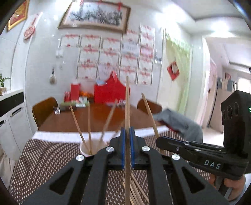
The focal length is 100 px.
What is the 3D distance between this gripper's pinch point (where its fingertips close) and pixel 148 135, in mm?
460

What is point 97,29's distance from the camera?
995mm

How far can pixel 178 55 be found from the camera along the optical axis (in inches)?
66.33

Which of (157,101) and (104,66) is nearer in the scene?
(104,66)

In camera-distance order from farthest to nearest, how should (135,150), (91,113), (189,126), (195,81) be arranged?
(195,81), (91,113), (189,126), (135,150)

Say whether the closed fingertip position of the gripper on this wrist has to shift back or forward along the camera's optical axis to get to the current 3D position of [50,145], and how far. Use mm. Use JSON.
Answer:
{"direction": "forward", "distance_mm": 183}

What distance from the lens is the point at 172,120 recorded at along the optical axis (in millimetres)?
737

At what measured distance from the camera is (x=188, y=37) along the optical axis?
1707 millimetres

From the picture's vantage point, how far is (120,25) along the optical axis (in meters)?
1.092

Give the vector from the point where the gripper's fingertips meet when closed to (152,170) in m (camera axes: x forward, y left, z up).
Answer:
(-0.077, -0.018, -0.009)

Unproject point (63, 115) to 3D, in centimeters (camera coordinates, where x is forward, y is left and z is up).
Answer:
(64.7, 49.7, -7.9)

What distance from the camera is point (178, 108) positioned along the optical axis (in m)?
2.105

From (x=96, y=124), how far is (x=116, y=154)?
559 mm

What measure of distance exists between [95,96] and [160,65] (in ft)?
4.020

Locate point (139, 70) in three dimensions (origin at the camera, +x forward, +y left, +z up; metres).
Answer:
(1.405, -0.206, 0.526)

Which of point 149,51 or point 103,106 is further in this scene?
point 149,51

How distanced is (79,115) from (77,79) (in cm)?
63.5

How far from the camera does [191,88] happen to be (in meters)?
2.036

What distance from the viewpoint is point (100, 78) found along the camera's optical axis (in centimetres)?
120.3

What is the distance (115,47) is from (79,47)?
489 millimetres

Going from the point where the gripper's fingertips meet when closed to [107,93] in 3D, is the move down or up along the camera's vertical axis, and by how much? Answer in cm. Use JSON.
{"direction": "up", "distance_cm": 17.3}

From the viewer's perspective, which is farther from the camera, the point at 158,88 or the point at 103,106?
the point at 158,88

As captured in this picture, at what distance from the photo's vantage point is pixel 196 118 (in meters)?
1.902

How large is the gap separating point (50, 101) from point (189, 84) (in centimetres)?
281.8

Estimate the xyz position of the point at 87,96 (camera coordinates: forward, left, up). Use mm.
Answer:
(1101, 475, 111)

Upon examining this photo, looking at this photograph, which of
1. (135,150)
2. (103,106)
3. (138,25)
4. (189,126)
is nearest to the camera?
(135,150)

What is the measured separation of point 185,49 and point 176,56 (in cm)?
47.8
